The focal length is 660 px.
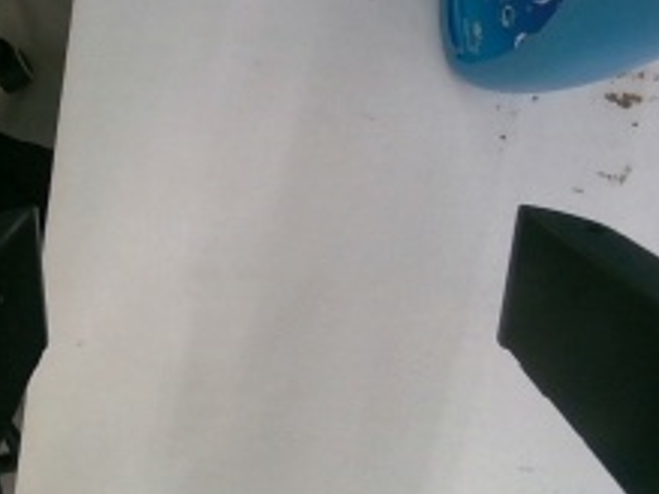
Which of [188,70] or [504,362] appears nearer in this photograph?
[188,70]

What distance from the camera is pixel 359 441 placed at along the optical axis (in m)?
0.299

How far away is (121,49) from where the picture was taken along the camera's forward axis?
9.98 inches

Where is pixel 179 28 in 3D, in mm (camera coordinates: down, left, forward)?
(-90, 62, 258)

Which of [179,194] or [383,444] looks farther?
[383,444]

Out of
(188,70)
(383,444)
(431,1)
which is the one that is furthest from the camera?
(383,444)

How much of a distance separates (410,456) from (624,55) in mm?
185

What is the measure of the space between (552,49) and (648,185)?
119mm

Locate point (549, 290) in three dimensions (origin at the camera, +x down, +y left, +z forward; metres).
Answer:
(0.006, -0.030, 0.098)

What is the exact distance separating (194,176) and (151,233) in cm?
3.0

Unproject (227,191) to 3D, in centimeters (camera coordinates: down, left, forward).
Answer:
(-2.3, 4.3, 27.1)

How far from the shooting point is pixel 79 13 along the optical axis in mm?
247

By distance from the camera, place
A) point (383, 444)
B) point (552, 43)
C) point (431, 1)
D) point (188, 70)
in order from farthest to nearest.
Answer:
1. point (383, 444)
2. point (431, 1)
3. point (188, 70)
4. point (552, 43)

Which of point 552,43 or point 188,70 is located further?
point 188,70

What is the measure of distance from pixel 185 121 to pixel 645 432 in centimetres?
21.6

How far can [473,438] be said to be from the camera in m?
0.312

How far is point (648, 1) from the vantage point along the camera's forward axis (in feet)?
0.597

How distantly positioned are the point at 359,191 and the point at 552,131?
8.8cm

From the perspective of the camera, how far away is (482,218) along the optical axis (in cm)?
29.9

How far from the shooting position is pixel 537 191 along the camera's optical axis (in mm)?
303

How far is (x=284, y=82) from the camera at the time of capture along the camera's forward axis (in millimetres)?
271

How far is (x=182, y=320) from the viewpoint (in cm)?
27.3

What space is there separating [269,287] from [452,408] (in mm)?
99
